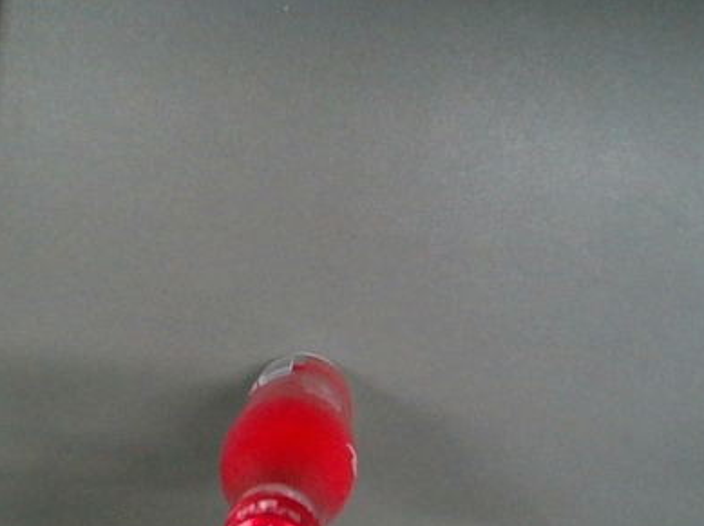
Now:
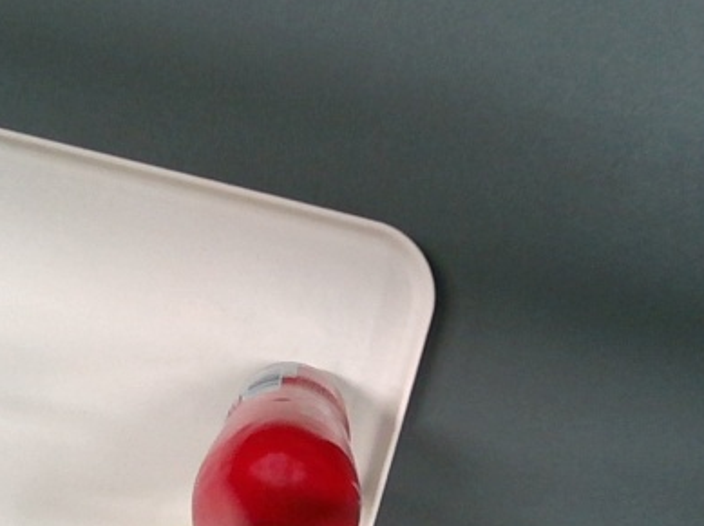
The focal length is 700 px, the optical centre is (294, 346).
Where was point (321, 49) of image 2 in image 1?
out of view
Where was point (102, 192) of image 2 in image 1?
out of view
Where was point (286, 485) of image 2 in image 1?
moved
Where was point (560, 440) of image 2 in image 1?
[128, 5]
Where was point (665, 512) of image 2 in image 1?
[230, 65]
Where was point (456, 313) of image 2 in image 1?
out of view
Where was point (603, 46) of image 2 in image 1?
out of view
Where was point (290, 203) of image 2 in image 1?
out of view
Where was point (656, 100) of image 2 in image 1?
out of view
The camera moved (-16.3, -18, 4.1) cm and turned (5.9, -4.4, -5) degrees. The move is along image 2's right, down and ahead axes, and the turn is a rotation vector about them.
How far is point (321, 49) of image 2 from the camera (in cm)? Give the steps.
In image 1: out of view, so can't triangulate
Depth by eye: about 32.3 cm
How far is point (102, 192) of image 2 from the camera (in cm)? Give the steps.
In image 1: out of view, so can't triangulate
Depth by eye: about 33.8 cm
